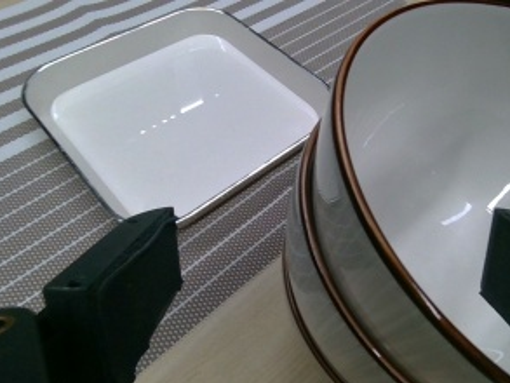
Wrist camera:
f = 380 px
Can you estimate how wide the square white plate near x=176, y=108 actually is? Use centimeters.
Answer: 15.0 centimeters
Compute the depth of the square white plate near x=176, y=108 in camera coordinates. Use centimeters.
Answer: 24.8 centimeters
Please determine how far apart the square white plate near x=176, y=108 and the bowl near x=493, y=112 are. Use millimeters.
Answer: 189 millimeters
